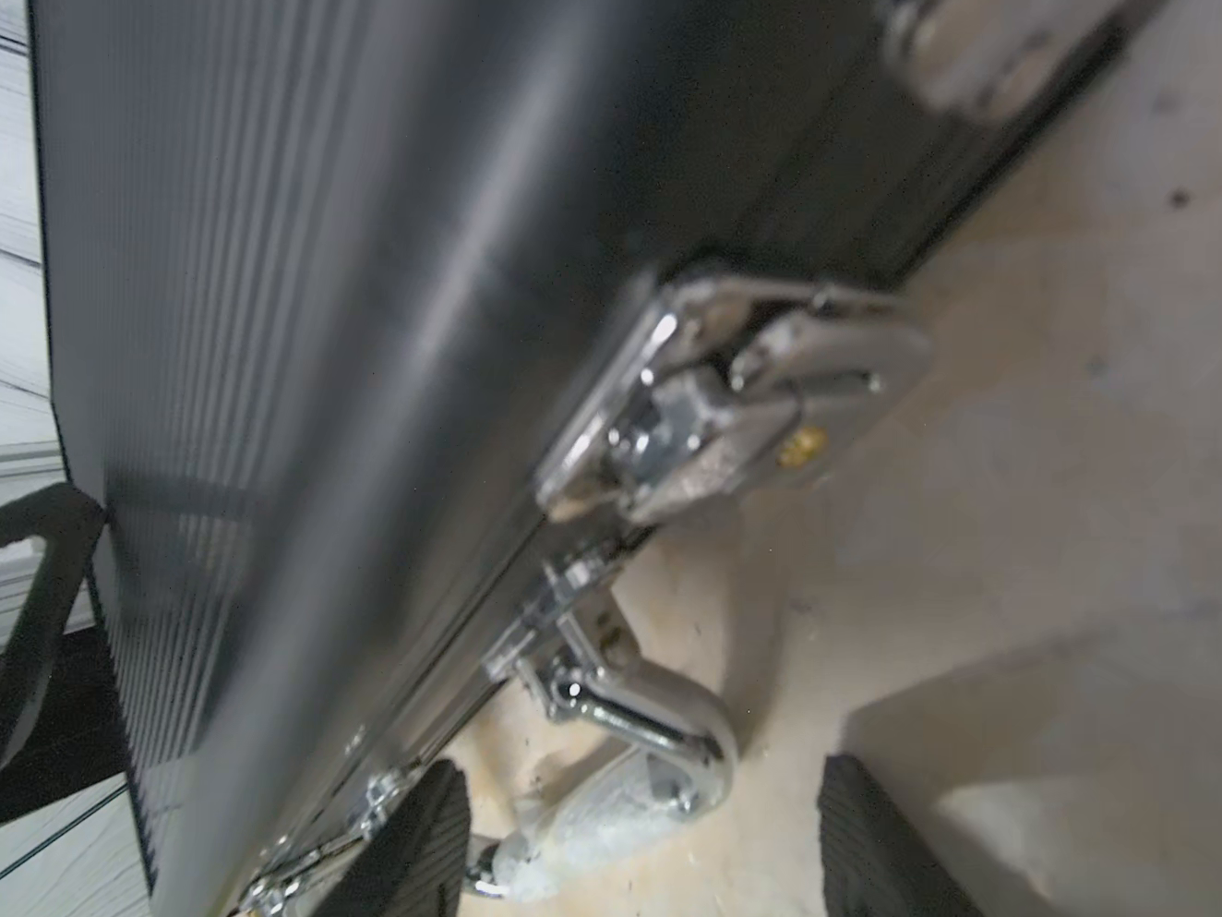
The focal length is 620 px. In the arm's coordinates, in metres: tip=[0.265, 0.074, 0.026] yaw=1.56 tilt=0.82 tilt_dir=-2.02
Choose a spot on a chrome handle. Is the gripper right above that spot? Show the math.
Chrome handle: pixel (636, 729)
Spot straight below the gripper: (676, 753)
Error right in the picture ≈ -0.002 m
Error up in the picture ≈ 0.006 m
Picture right, in the arm's axes = (cos(yaw), sin(yaw)) = (cos(1.56), sin(1.56)) = (0.011, 1.000)
Picture up, in the arm's axes = (-sin(yaw), cos(yaw)) = (-1.000, 0.011)
Move = error right × picture right + error up × picture up = -0.002 × (0.011, 1.000) + 0.006 × (-1.000, 0.011) = (-0.006, -0.002) m
Target = tip + move = (0.265, 0.074) + (-0.006, -0.002) = (0.259, 0.072) m
Distance to move = √((-0.006)² + (-0.002)²) = 0.006 m
Lined up (within 0.02 m)? 0.006 < 0.02, so yes
